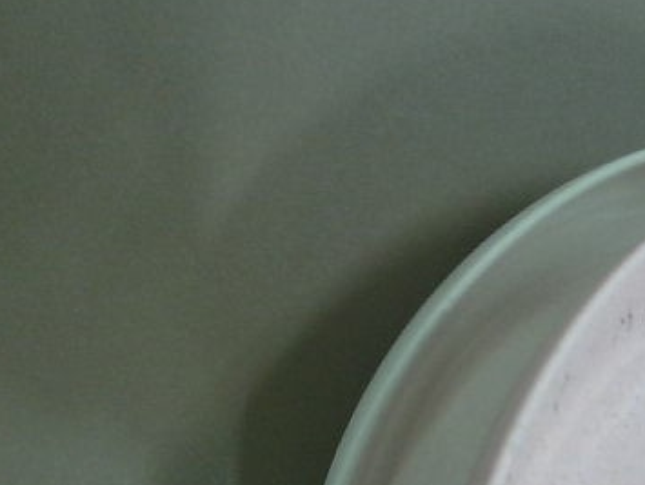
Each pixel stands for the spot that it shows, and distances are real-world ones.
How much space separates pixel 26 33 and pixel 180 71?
29mm

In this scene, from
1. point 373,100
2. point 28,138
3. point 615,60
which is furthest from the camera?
point 615,60

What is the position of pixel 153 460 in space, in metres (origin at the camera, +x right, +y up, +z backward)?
(-0.037, -0.047, -0.182)

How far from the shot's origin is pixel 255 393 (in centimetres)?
18.9

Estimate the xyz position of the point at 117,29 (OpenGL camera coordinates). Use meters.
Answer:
(-0.040, 0.041, -0.170)

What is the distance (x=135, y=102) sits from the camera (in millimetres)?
173

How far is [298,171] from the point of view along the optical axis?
188 millimetres

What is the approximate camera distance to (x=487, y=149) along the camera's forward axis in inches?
8.04

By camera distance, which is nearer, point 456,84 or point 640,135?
point 456,84

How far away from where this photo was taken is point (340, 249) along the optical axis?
0.634ft

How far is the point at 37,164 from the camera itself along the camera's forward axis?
167 mm

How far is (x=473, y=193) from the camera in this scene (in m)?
0.204

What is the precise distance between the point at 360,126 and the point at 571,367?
0.070 metres

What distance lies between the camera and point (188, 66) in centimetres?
17.6

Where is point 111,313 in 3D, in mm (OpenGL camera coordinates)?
(-43, -15, -175)

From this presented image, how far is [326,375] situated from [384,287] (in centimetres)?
2.5

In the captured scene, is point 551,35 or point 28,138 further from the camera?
point 551,35

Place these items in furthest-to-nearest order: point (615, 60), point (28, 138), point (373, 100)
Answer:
point (615, 60), point (373, 100), point (28, 138)

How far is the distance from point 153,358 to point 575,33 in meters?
0.128

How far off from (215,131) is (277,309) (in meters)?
0.041

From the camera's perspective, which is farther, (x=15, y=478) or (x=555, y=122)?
(x=555, y=122)

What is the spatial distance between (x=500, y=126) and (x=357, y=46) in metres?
0.041

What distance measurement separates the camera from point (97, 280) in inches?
6.81
